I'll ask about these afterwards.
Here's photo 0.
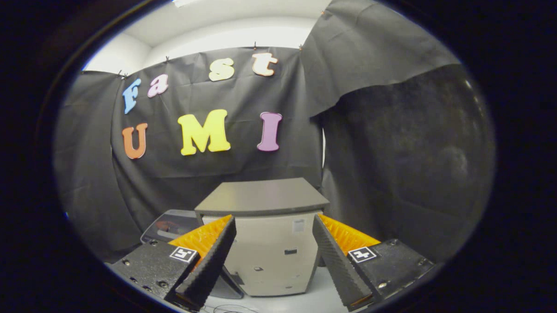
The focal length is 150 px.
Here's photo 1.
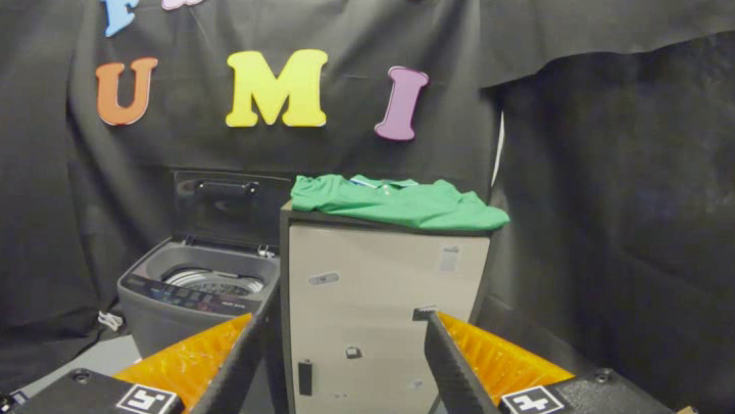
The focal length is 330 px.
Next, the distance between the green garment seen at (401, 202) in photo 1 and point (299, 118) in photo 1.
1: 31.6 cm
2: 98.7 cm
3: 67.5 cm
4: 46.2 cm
3: 67.5 cm

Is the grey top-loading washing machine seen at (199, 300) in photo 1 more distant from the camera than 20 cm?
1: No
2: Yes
2: Yes

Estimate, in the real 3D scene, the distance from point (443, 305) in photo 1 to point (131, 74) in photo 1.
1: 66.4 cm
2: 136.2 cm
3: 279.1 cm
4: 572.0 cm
2: 136.2 cm

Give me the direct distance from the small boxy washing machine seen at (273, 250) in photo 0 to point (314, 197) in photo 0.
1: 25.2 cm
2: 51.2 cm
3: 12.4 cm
1: 25.2 cm

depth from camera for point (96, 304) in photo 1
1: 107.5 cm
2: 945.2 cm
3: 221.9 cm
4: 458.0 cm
1: 107.5 cm

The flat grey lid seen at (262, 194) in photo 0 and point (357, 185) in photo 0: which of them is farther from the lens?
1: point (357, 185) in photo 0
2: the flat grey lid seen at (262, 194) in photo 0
1: point (357, 185) in photo 0

